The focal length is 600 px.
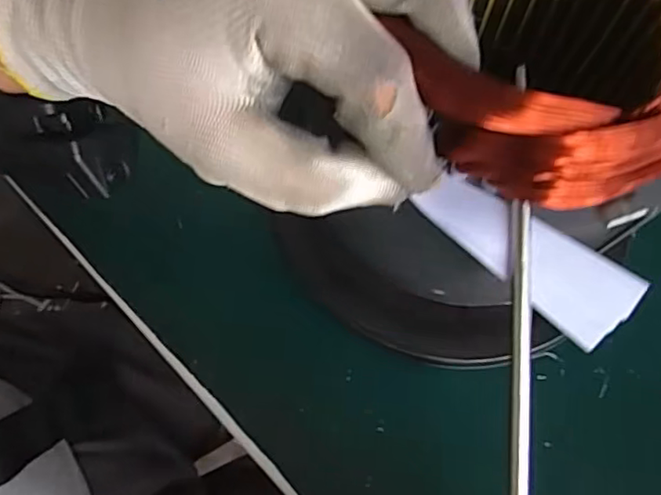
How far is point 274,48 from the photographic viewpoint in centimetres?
15.3

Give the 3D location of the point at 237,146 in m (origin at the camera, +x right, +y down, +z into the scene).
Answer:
(-0.026, -0.028, 0.171)

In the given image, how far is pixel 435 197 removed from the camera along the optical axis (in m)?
0.186

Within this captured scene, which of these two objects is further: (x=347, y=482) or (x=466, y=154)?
(x=347, y=482)

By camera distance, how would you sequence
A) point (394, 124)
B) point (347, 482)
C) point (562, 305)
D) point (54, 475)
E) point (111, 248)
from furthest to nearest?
point (54, 475), point (111, 248), point (347, 482), point (562, 305), point (394, 124)

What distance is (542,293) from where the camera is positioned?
7.39 inches

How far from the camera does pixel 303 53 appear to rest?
15.1cm

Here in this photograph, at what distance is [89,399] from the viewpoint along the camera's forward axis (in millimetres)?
434

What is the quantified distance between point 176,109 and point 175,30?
2.1 centimetres

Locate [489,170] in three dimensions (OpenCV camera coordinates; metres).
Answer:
(0.047, -0.023, 0.176)

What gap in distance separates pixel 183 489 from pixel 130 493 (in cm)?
4.0

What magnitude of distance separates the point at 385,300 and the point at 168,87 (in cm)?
17.1

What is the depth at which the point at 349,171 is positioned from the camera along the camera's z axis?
0.568ft

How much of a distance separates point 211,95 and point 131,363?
0.358 metres

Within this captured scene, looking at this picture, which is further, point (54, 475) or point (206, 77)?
point (54, 475)

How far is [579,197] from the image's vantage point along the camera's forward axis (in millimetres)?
174

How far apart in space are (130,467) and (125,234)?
18.7 centimetres

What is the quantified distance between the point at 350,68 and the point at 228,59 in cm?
3.4

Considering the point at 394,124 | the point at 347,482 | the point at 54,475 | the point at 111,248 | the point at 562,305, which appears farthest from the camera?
the point at 54,475

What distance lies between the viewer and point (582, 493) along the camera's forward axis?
45.7 centimetres

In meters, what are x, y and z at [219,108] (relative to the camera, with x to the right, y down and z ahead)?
(-0.030, -0.039, 0.169)

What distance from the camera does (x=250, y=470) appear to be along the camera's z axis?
53.5 cm

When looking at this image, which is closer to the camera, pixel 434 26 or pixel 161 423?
pixel 434 26
